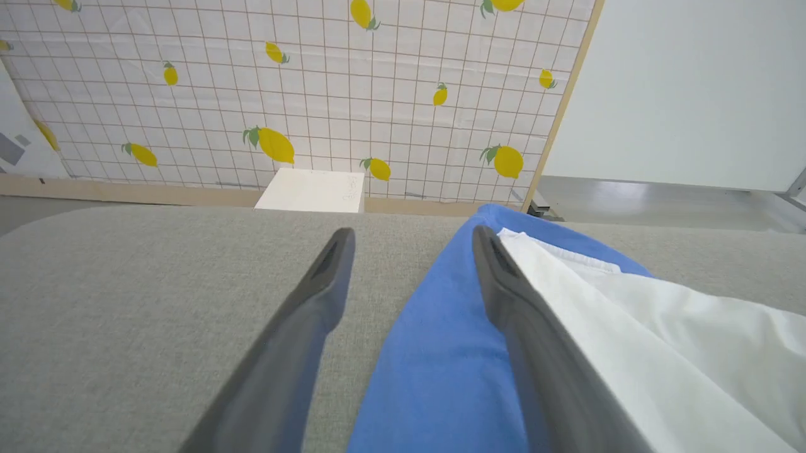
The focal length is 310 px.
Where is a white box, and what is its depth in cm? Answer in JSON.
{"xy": [312, 190], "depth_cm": 73.1}
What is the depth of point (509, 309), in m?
0.078
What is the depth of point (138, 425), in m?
0.143
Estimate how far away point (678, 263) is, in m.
0.283
